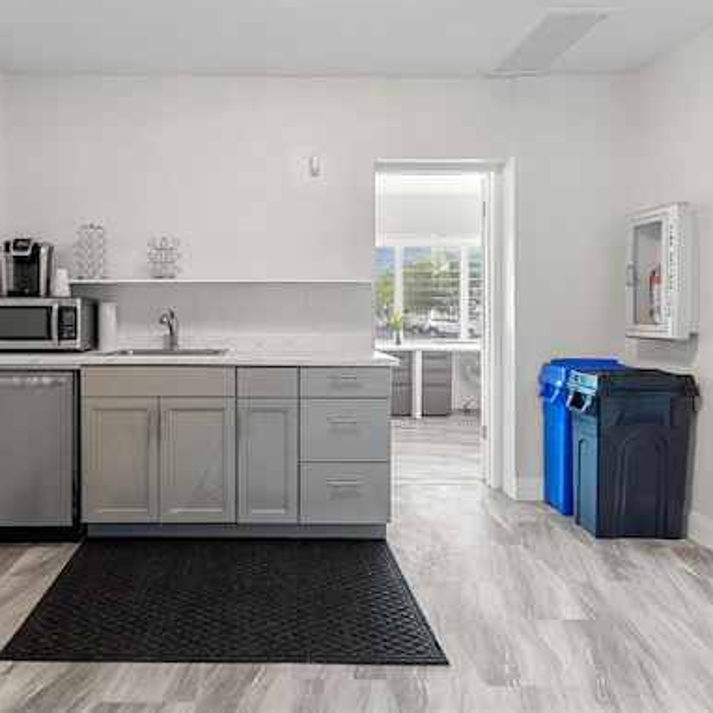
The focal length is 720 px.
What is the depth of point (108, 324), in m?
4.113
